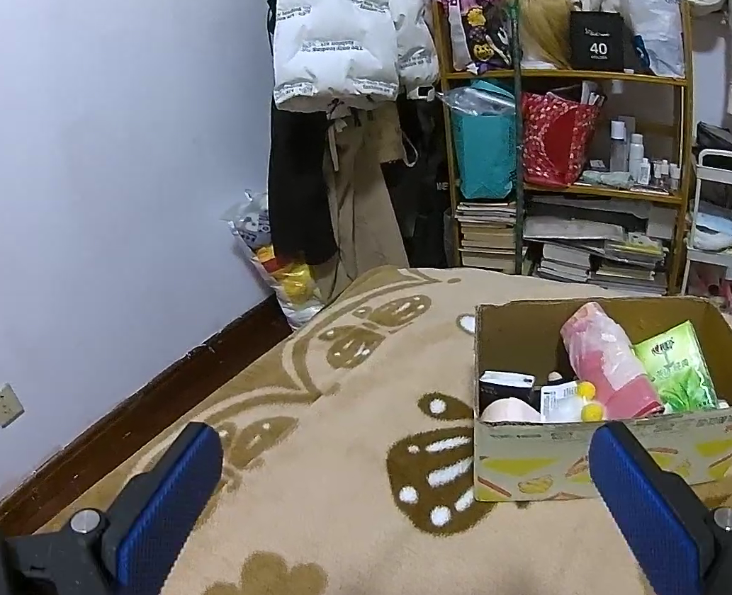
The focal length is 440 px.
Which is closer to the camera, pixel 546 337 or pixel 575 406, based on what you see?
pixel 575 406

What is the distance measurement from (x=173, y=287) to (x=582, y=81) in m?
1.277

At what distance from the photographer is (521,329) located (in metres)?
0.395

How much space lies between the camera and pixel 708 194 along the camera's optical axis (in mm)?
1002

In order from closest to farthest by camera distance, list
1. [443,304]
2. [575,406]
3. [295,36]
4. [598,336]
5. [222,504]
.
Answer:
[575,406]
[598,336]
[222,504]
[443,304]
[295,36]

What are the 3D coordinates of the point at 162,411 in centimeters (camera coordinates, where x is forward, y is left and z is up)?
(119.0, 61.9, -34.0)

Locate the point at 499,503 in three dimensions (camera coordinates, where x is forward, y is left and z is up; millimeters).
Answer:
(331, -111, -176)

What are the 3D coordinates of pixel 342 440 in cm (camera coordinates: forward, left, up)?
(41.8, 2.5, -14.2)

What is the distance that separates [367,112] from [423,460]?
104.4 cm

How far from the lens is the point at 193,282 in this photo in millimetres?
1250

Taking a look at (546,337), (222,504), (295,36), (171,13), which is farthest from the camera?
(171,13)

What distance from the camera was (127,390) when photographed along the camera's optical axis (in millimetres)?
1118

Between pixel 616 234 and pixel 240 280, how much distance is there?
1165 millimetres

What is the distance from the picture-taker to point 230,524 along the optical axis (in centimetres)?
34.2

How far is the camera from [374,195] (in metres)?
1.260

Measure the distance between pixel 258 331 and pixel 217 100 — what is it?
77.3 cm

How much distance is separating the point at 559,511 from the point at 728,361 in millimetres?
208

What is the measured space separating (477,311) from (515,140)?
0.850m

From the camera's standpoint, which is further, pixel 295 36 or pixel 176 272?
pixel 176 272

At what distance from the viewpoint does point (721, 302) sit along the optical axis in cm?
101.4

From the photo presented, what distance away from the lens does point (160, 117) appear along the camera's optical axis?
1053 mm

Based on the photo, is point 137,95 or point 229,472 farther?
point 137,95

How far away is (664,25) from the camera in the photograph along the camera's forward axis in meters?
0.747
